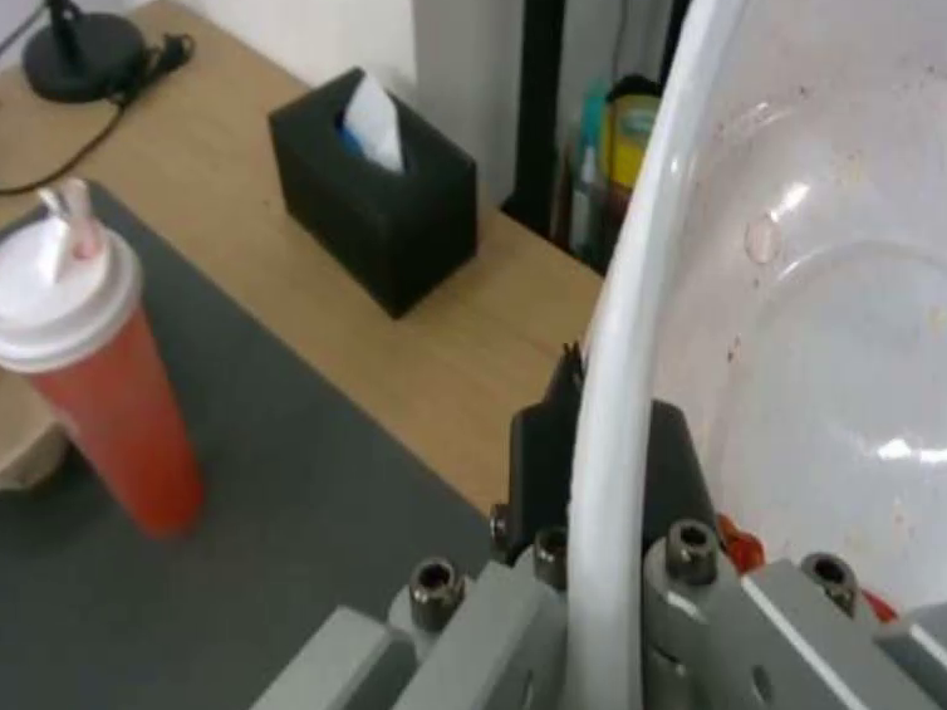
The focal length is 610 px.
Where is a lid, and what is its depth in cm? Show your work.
Position in the image: (59, 284)
Opposite edges: (11, 236), (94, 349)
Span in pixels = √((94 − 11)² + (349 − 236)²) = 140 px
Physical span ≈ 8.5 cm
Distance = focal length × physical span / span in pixels = 610 × 8.5 / 140 = 37.0 cm
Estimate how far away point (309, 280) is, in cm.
66.8
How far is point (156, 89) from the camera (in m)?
0.827
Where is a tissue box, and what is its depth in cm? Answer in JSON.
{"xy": [398, 231], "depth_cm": 59.0}
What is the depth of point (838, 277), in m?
0.186
